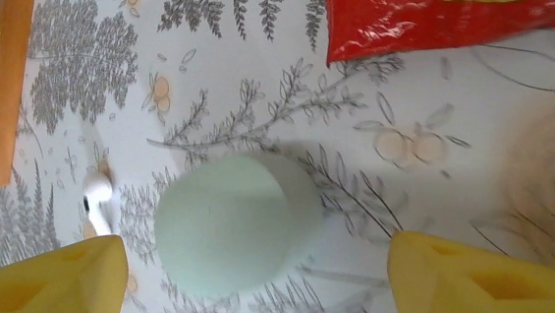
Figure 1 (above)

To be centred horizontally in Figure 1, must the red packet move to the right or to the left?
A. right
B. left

B

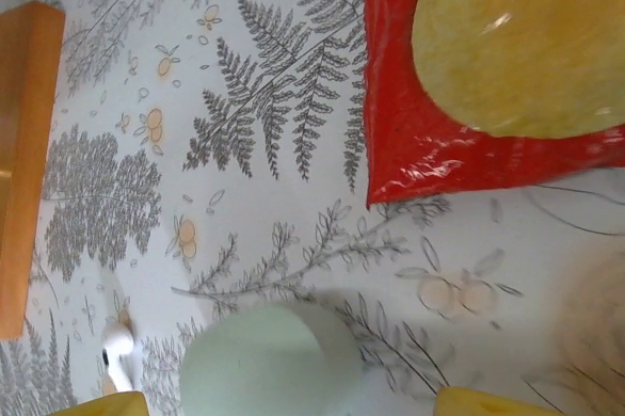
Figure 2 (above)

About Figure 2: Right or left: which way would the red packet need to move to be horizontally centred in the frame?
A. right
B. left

B

